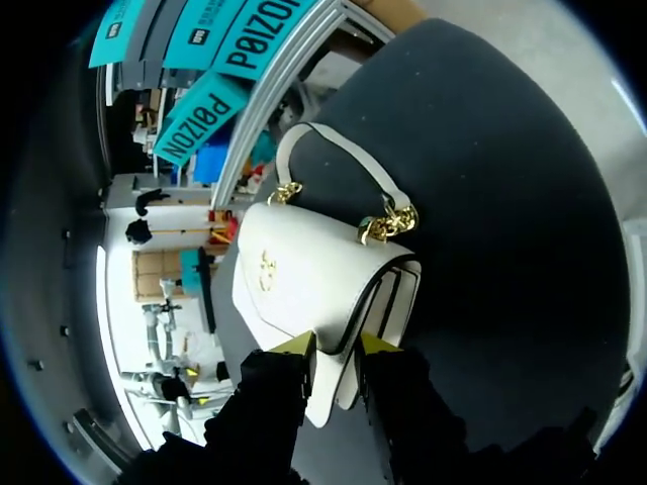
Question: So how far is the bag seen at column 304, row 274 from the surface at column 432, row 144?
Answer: 11.6 centimetres.

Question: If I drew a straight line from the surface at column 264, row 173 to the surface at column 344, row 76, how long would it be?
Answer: 167.4 centimetres.

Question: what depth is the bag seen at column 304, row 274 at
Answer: 13.1 centimetres.

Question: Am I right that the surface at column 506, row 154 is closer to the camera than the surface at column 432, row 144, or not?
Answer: Yes.

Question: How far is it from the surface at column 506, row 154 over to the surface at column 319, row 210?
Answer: 16.7 centimetres.

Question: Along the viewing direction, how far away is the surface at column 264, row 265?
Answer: 16.9 centimetres.

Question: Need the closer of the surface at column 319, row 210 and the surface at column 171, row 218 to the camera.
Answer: The surface at column 319, row 210.

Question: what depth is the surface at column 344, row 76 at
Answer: 71.0 centimetres.

